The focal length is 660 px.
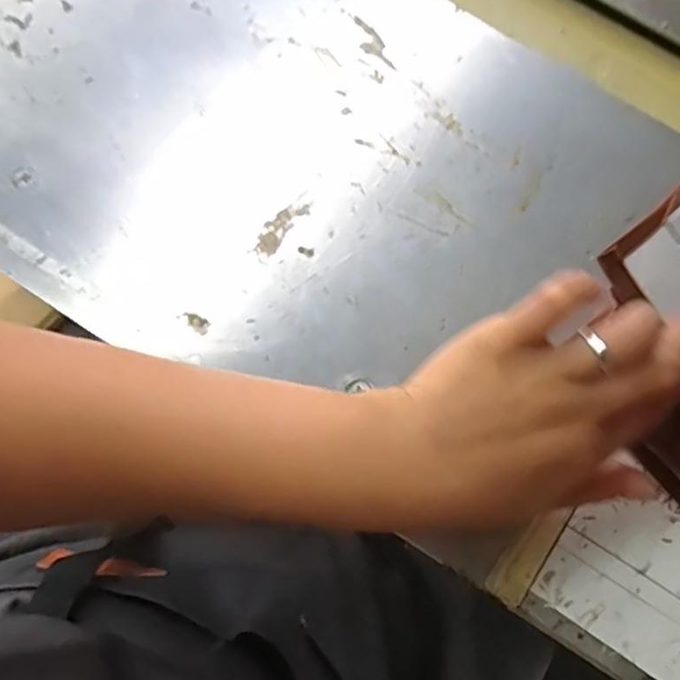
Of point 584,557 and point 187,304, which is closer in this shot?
point 584,557

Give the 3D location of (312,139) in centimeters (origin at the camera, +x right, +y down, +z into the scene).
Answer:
(-0.7, -9.4, 35.2)

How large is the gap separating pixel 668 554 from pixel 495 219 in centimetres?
17.6

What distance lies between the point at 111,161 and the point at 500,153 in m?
0.192

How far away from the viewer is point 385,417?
0.766ft

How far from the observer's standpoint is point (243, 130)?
0.359 meters

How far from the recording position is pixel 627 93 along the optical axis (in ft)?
1.086

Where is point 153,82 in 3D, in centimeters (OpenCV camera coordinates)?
(-8.6, -12.5, 38.3)

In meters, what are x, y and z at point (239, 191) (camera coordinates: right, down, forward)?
(-0.042, -0.067, 0.347)

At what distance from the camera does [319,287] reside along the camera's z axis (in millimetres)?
326

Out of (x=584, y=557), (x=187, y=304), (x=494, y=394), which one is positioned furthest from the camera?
(x=187, y=304)

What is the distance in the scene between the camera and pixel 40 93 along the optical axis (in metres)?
0.391

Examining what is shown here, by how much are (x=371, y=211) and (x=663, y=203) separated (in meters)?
0.136

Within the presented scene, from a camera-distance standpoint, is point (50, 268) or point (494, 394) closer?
point (494, 394)

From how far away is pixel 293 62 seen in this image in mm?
374

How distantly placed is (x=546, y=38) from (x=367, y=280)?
0.159 m

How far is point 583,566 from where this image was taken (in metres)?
0.257

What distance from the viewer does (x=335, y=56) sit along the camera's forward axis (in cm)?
37.0

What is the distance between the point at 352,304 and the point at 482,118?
11.5cm

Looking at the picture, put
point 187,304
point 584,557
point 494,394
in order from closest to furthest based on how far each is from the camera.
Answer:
point 494,394 < point 584,557 < point 187,304

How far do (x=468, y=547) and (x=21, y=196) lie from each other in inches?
10.83

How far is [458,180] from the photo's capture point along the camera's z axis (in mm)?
333
